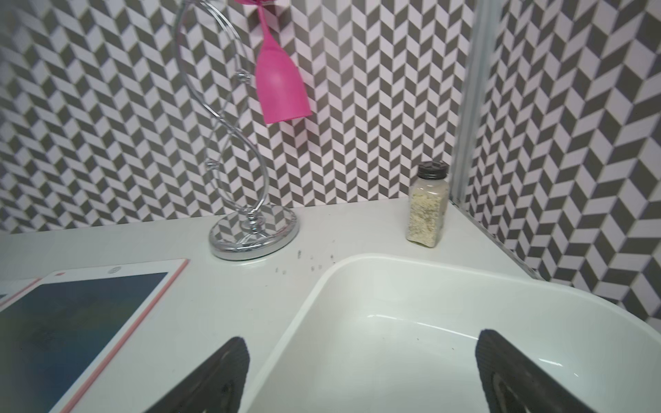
end effector lateral offset to the tablet seen at (x=70, y=320) (cm; count left as positive) ... +29.9
fingertip plane to the tablet seen at (x=70, y=320) (cm) ... 11.4
jaw tips to the small spice bottle forward along the tool axis (cm) ... 24.5
the small spice bottle L/R of the gripper ... right
